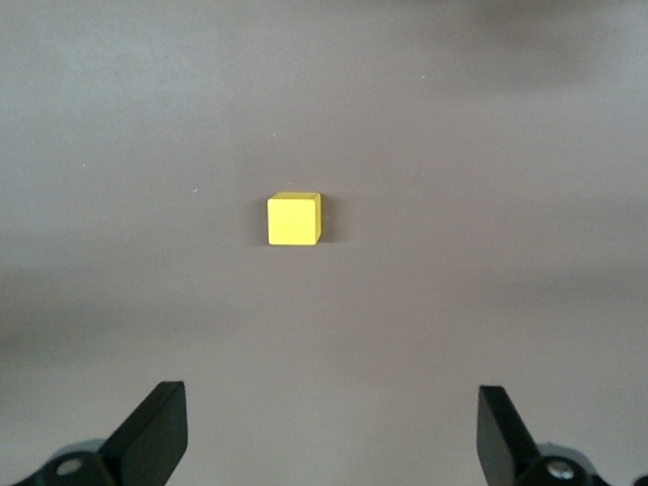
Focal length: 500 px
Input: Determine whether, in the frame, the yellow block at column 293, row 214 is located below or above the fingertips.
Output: Above
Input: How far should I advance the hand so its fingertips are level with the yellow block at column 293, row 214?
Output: Approximately 0.357 meters
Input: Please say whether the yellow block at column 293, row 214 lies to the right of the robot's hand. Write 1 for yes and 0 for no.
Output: 0
